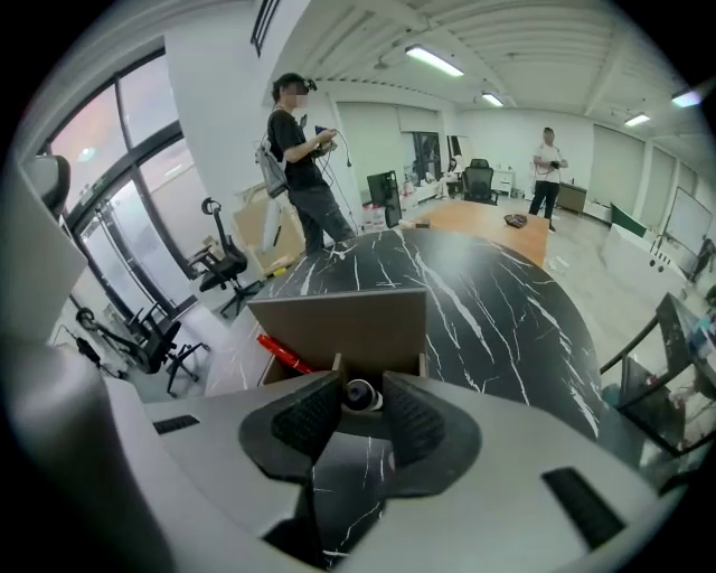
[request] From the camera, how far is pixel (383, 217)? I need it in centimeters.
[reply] It's about 313.3 cm away.
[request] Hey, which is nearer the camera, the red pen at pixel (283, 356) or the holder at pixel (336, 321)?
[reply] The closer one is the holder.
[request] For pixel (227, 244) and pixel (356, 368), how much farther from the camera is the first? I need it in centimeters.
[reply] The gap is 136.5 cm.
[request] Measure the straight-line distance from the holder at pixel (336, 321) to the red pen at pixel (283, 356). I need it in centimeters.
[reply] 8.9 cm or so.
